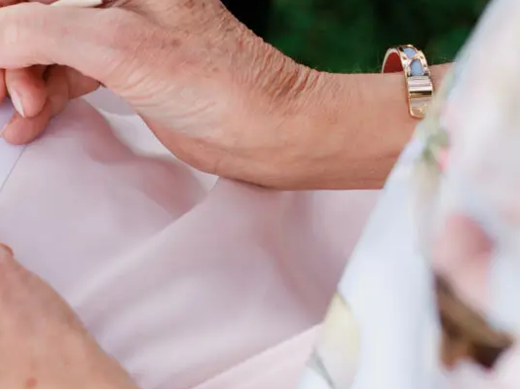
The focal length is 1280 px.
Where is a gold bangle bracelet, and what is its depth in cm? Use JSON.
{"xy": [412, 76], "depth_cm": 49.0}
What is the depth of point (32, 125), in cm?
48.1
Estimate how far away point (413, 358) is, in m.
0.34
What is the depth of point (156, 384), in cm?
43.1
